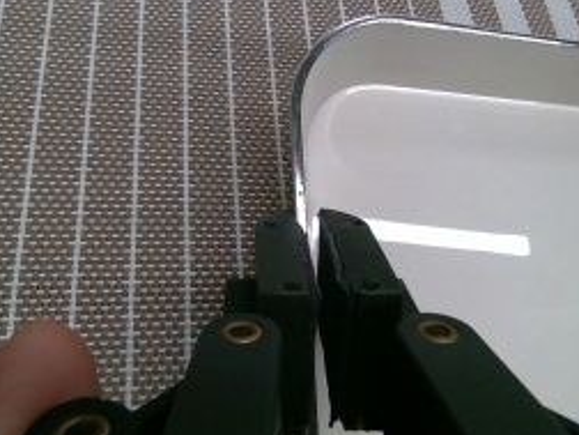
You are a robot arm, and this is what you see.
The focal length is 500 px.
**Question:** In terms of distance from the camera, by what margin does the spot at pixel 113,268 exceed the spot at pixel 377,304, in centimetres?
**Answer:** Approximately 4.0 centimetres

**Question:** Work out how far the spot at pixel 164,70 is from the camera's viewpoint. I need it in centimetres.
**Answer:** Approximately 13.9 centimetres

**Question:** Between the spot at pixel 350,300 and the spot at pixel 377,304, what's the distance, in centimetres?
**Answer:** Approximately 0.4 centimetres

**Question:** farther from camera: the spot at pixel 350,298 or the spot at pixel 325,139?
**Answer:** The spot at pixel 325,139

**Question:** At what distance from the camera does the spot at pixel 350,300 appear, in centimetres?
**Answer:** Approximately 7.5 centimetres

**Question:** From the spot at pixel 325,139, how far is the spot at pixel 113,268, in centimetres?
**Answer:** Approximately 5.9 centimetres

